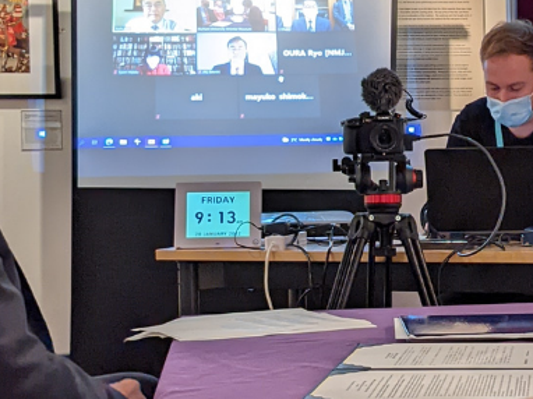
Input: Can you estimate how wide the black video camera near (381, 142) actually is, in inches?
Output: 5.5
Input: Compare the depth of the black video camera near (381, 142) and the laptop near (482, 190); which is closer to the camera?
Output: black video camera
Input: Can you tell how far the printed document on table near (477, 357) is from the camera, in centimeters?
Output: 128.6
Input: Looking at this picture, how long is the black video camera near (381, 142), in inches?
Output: 10.9
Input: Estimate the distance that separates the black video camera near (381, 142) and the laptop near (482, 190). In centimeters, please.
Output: 46.7
